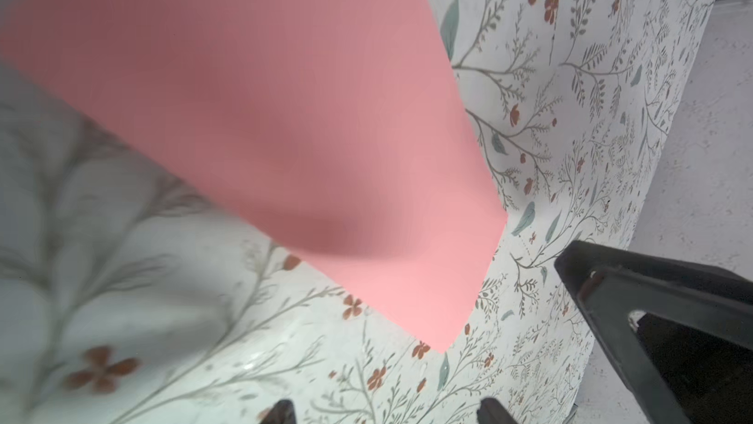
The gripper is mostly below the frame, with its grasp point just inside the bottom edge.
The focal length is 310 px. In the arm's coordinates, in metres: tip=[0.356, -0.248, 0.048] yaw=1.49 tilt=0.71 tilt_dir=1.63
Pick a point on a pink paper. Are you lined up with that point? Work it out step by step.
Pink paper: pixel (276, 79)
Spot straight below the gripper: (310, 336)
Error right in the picture ≈ -0.003 m
Error up in the picture ≈ 0.090 m
Picture right, in the arm's axes = (cos(yaw), sin(yaw)) = (cos(1.49), sin(1.49)) = (0.081, 0.997)
Picture up, in the arm's axes = (-sin(yaw), cos(yaw)) = (-0.997, 0.081)
Move = error right × picture right + error up × picture up = -0.003 × (0.081, 0.997) + 0.090 × (-0.997, 0.081) = (-0.090, 0.004) m
New position = tip + move = (0.356, -0.248) + (-0.090, 0.004) = (0.266, -0.244) m
Distance to move = √((-0.090)² + 0.004²) = 0.090 m
Lined up (within 0.02 m)? 0.090 ≥ 0.02, so no
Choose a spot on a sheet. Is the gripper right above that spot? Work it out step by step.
Sheet: pixel (154, 321)
Spot straight below the gripper: (310, 336)
Error right in the picture ≈ -0.047 m
Error up in the picture ≈ 0.029 m
Picture right, in the arm's axes = (cos(yaw), sin(yaw)) = (cos(1.49), sin(1.49)) = (0.081, 0.997)
Picture up, in the arm's axes = (-sin(yaw), cos(yaw)) = (-0.997, 0.081)
Move = error right × picture right + error up × picture up = -0.047 × (0.081, 0.997) + 0.029 × (-0.997, 0.081) = (-0.033, -0.045) m
New position = tip + move = (0.356, -0.248) + (-0.033, -0.045) = (0.323, -0.293) m
Distance to move = √((-0.033)² + (-0.045)²) = 0.056 m
Lined up (within 0.02 m)? 0.056 ≥ 0.02, so no
